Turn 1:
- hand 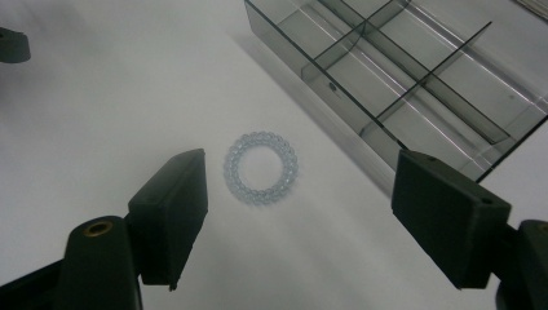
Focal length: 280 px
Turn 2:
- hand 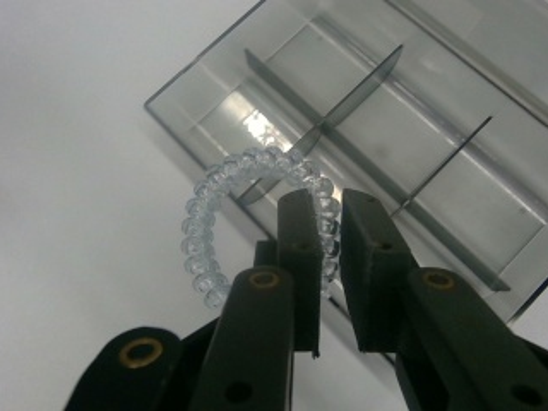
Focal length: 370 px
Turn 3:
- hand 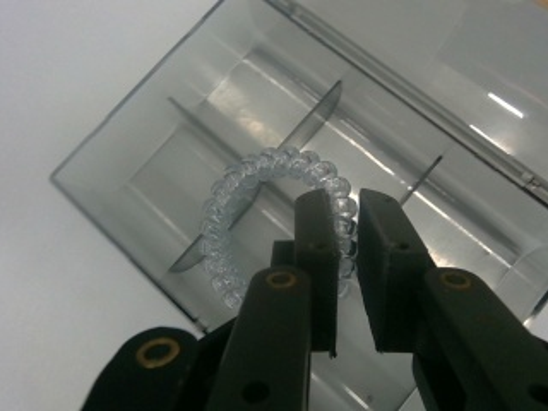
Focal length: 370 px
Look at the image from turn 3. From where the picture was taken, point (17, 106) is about 22.5 centimeters away.
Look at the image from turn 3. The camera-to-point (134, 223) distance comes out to 20.1 centimeters.
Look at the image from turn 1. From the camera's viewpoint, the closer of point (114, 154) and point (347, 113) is point (347, 113).
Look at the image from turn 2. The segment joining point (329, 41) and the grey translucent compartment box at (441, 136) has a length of 8.6 centimeters.
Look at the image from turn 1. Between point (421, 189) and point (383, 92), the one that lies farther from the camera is point (383, 92).
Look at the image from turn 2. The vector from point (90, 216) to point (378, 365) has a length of 17.7 centimeters.
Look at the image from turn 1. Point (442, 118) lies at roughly 19.3 centimeters from the camera.
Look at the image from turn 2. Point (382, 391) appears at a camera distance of 18.0 centimeters.
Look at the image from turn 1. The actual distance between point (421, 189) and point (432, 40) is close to 17.8 centimeters.
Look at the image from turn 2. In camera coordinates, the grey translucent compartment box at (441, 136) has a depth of 20.0 centimeters.
